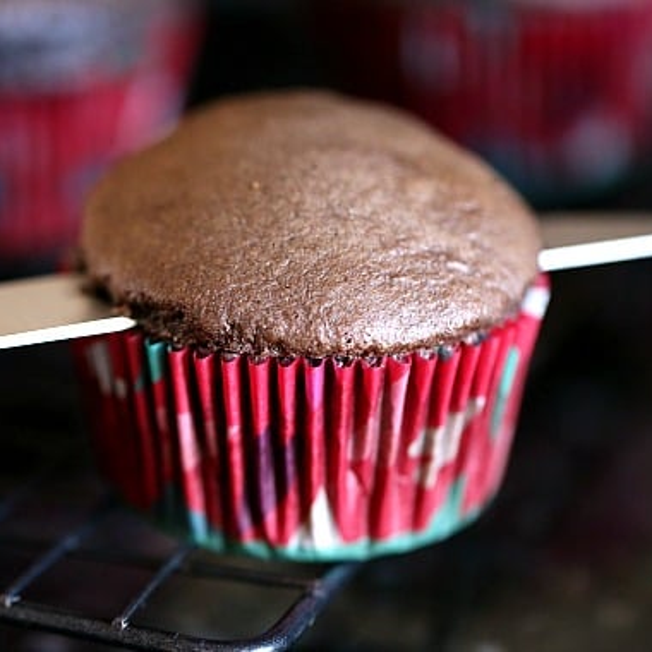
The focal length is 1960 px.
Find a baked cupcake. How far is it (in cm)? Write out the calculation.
Pixel: (309, 326)
Edge pixels: (275, 93), (340, 556)
Size in pixels = √((340 - 275)² + (556 - 93)²) = 468 px
Real size ≈ 6.8 cm
Distance = focal length · real size / size in pixels = 1960 · 6.8 / 468 = 28.5 cm
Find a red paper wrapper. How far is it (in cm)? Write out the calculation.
Pixel: (309, 441)
Edge pixels: (96, 445), (512, 434)
Size in pixels = √((512 - 96)² + (445 - 434)²) = 416 px
Real size ≈ 6.0 cm
Distance = focal length · real size / size in pixels = 1960 · 6.0 / 416 = 28.3 cm
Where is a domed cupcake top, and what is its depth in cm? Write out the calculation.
Pixel: (307, 230)
Edge pixels: (84, 223), (537, 241)
Size in pixels = √((537 - 84)² + (241 - 223)²) = 453 px
Real size ≈ 6.5 cm
Distance = focal length · real size / size in pixels = 1960 · 6.5 / 453 = 28.1 cm
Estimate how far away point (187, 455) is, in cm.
28.7
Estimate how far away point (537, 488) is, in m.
0.346
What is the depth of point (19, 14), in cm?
37.7
